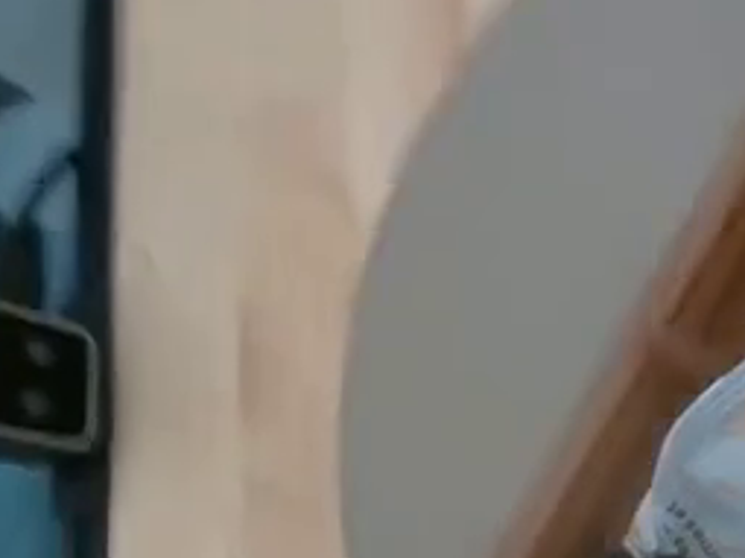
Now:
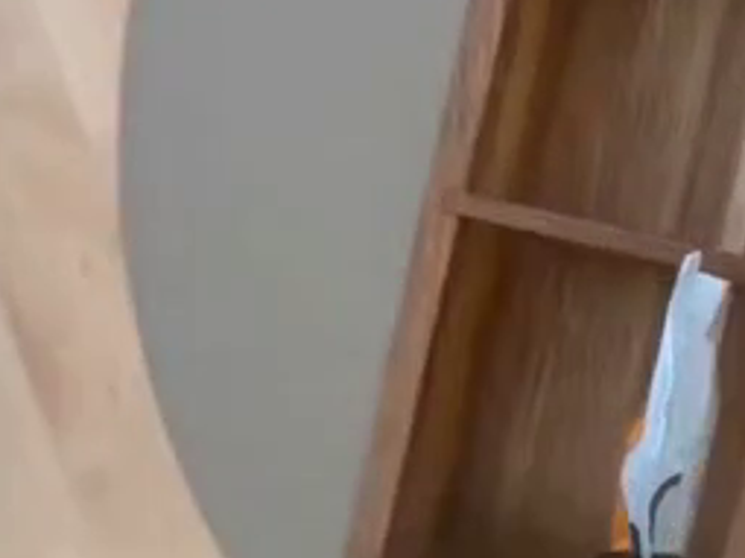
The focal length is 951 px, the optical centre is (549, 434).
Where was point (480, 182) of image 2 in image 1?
[679, 319]
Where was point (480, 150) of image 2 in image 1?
[682, 301]
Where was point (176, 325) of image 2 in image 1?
[377, 376]
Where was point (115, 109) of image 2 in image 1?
[385, 196]
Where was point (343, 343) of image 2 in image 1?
[510, 427]
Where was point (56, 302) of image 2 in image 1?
[285, 331]
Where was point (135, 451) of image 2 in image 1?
[307, 468]
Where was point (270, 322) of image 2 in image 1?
[455, 394]
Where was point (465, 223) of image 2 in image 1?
[654, 354]
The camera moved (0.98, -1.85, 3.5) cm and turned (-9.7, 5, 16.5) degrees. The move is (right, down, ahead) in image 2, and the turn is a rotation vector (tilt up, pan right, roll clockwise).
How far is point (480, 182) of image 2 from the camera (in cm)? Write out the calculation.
Same point in image 1: (679, 319)
Lens distortion: small
Without the rotation = (679, 319) rotated by (9.7, -5, -16.5) degrees = (537, 132)
Shift in x = 537 - 480 = 57 px
Pixels from centre = 537 - 549 = -12 px
Depth = (focal length * move right - pixels from centre * move ahead) / shift = (951 * 0.98 - (-12) * 3.5) / 57 = (931.98 - (-42)) / 57 = 973.98 / 57 = 17.1 cm
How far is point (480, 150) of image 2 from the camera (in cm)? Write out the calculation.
Same point in image 1: (682, 301)
Lens distortion: small
Without the rotation = (682, 301) rotated by (9.7, -5, -16.5) degrees = (535, 113)
Shift in x = 535 - 480 = 55 px
Pixels from centre = 535 - 549 = -14 px
Depth = (focal length * move right - pixels from centre * move ahead) / shift = (951 * 0.98 - (-14) * 3.5) / 55 = (931.98 - (-49)) / 55 = 980.98 / 55 = 17.8 cm
